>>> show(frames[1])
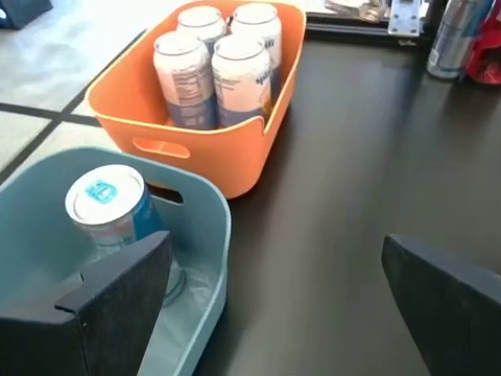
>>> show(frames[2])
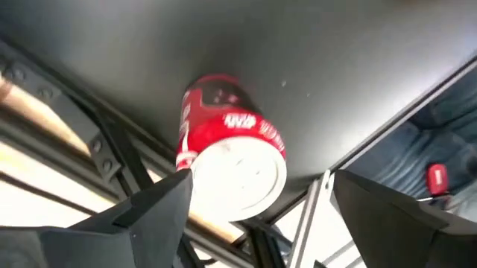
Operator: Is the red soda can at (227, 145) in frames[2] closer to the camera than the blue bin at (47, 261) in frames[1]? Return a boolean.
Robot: True
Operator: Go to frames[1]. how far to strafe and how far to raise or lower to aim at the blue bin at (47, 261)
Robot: 20.3 centimetres left, 11.7 centimetres down.
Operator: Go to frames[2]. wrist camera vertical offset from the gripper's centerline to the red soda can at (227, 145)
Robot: 0.7 centimetres up.
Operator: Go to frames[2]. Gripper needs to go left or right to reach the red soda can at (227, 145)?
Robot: Left.
